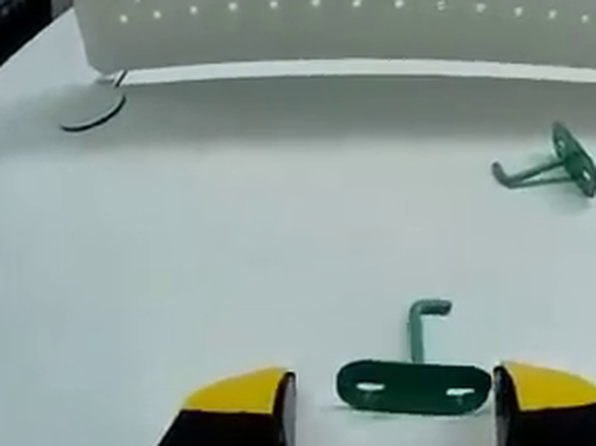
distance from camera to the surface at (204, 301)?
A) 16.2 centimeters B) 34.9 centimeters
A
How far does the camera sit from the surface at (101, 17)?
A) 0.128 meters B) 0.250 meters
B
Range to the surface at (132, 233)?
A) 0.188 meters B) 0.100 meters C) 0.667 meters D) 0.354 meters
A
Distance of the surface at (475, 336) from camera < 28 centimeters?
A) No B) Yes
B
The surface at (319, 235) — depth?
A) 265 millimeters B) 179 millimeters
B
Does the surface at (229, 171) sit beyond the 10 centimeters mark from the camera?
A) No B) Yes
B
